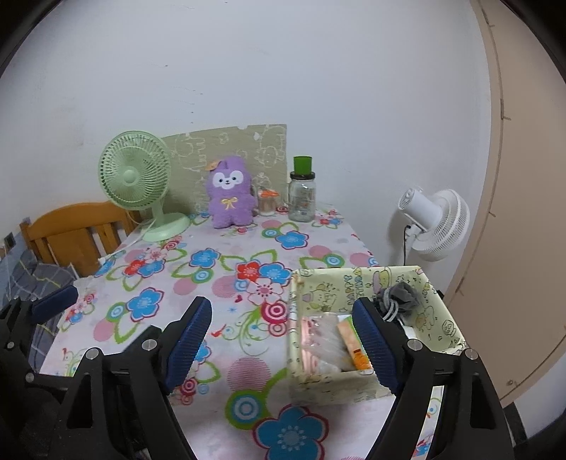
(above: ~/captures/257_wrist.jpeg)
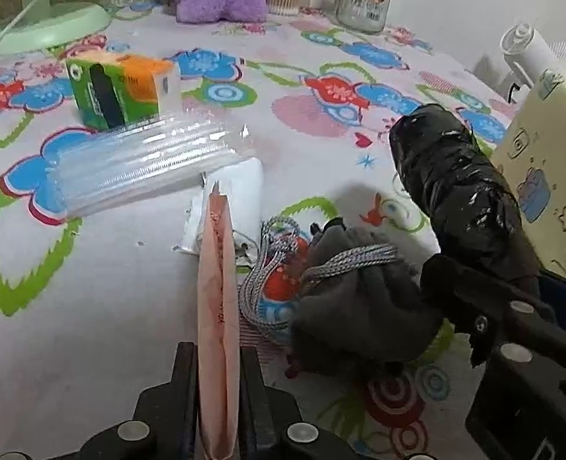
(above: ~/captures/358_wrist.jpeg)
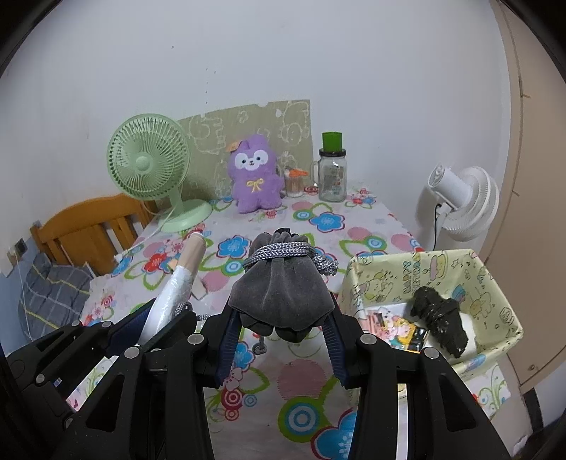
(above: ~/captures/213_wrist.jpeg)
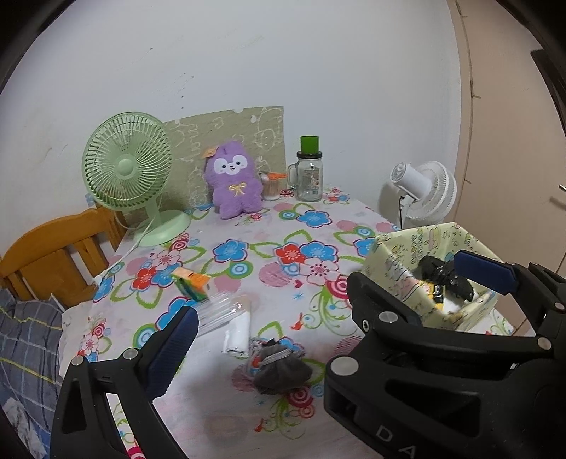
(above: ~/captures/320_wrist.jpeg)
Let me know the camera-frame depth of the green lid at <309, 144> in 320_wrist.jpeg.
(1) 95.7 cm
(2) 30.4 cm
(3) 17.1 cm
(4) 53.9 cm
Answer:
4
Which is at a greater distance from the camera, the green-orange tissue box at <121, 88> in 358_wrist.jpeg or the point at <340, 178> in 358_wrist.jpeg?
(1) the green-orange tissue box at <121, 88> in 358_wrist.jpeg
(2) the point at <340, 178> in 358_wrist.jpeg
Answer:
2
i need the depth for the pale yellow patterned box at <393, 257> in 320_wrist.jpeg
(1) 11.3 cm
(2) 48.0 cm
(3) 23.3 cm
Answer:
3
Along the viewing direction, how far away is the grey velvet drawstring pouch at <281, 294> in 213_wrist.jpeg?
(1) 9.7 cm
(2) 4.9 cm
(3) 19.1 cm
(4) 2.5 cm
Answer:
1
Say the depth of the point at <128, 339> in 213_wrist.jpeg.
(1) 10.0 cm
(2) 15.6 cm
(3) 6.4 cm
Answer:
1
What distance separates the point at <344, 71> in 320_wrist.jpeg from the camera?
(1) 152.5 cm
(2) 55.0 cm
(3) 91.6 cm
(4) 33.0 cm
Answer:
2
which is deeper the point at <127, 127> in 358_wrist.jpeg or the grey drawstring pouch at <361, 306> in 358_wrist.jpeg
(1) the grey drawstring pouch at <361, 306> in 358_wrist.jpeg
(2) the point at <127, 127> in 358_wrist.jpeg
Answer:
2
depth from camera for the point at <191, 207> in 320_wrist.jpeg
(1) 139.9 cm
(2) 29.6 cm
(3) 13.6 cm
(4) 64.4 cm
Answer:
4
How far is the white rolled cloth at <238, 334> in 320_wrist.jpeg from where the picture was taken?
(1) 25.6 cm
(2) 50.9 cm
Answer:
1
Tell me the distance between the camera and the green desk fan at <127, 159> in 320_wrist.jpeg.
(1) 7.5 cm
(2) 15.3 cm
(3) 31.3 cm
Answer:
3
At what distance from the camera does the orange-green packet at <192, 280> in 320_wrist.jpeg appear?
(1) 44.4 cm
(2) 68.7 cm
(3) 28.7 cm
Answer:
3
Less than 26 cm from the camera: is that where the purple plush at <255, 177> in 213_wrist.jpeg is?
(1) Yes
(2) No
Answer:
2
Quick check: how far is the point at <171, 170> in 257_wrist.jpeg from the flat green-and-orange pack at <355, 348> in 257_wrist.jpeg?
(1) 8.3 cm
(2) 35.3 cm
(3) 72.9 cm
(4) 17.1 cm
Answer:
3
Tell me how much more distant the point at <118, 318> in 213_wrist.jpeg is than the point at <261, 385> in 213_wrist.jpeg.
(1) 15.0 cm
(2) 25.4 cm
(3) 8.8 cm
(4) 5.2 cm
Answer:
3
